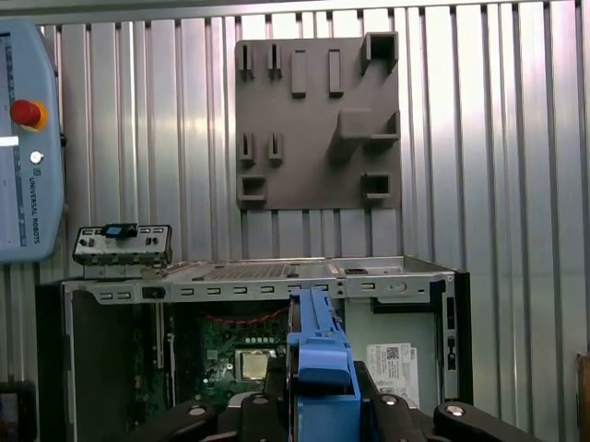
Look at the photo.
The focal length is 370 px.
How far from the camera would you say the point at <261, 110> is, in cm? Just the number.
46.0
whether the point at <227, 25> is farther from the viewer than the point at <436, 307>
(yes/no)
Yes.
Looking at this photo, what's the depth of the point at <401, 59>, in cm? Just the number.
46.7
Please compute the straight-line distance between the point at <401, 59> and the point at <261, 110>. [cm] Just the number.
19.3
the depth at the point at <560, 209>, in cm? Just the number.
46.3
